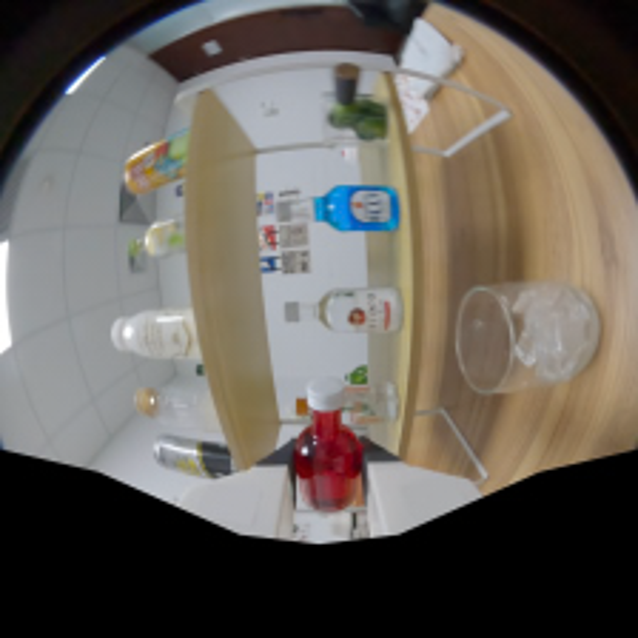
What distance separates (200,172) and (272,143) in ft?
6.871

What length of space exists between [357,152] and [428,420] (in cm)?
66.9

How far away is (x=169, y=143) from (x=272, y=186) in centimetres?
191.8

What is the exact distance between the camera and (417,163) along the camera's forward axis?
0.447 meters

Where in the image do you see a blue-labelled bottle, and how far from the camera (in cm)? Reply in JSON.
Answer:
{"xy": [357, 209], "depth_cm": 17.3}

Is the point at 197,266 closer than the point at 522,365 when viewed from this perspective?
No

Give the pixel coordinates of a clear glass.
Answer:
(522, 337)

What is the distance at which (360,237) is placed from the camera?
188.8cm

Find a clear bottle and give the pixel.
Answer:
(360,311)

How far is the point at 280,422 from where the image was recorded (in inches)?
16.82

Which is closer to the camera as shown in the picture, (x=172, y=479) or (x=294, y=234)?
(x=172, y=479)

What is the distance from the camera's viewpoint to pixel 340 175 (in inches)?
69.33

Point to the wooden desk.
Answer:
(571, 186)

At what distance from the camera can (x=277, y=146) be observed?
0.311m

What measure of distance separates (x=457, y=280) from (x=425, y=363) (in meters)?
0.232

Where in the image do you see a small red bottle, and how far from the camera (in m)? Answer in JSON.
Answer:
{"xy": [328, 459], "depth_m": 0.100}

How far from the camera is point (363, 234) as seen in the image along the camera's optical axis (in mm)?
1879

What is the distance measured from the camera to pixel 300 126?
164.9 cm

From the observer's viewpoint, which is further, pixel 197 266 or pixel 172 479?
pixel 172 479

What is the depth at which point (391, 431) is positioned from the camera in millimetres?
239

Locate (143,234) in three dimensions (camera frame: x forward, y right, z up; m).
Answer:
(1.737, -1.588, 0.779)

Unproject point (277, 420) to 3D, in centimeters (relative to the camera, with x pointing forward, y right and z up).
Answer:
(40.9, -7.3, -17.5)
